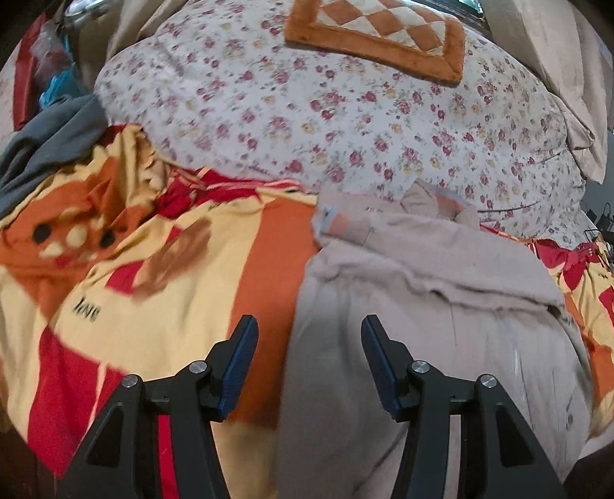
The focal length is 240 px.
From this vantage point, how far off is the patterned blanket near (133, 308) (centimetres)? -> 18.1 centimetres from the camera.
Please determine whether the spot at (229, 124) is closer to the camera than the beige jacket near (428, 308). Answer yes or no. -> No
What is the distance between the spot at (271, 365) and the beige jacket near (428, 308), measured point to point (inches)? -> Roughly 6.5 inches in a straight line.
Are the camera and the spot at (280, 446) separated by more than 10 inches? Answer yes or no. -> No
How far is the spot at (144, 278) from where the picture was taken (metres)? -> That's 0.224 metres.
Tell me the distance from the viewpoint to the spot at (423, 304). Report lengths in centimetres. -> Close to 22.6 centimetres.
